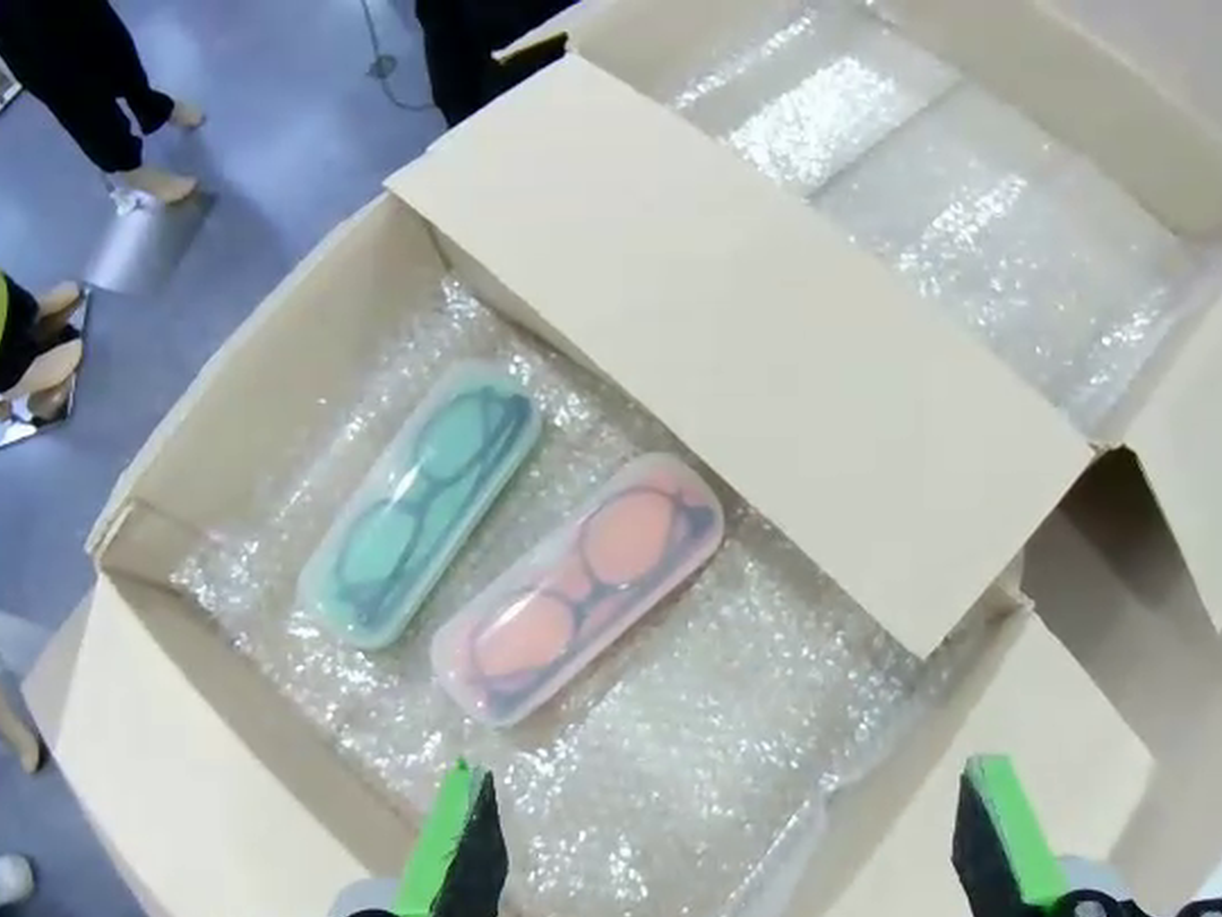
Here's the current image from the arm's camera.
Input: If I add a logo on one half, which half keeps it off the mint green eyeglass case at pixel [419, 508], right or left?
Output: right
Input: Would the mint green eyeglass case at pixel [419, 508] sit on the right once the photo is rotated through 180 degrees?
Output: yes
